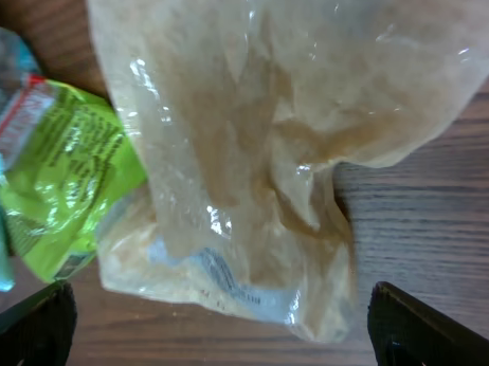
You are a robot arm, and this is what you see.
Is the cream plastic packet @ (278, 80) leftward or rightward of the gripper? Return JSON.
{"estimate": "right"}
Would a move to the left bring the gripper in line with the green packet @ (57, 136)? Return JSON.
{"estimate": true}
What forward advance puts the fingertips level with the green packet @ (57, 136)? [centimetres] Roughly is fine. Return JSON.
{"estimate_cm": 9}
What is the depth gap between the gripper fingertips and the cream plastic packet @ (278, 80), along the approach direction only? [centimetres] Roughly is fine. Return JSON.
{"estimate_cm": 5}
